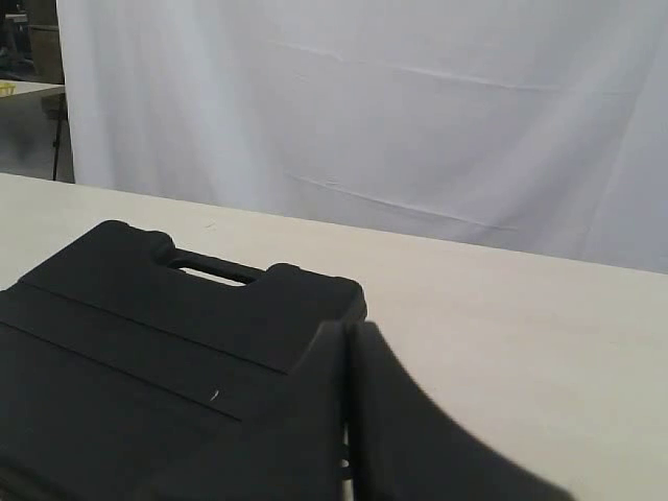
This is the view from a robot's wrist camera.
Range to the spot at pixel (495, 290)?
583 mm
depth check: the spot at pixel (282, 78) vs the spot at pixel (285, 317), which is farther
the spot at pixel (282, 78)
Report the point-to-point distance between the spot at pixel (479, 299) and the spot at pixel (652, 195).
617 mm
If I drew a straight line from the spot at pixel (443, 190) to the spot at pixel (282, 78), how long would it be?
418 mm
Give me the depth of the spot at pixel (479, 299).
566 mm
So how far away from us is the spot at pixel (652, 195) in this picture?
976 mm
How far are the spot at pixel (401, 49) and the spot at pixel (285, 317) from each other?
786 mm
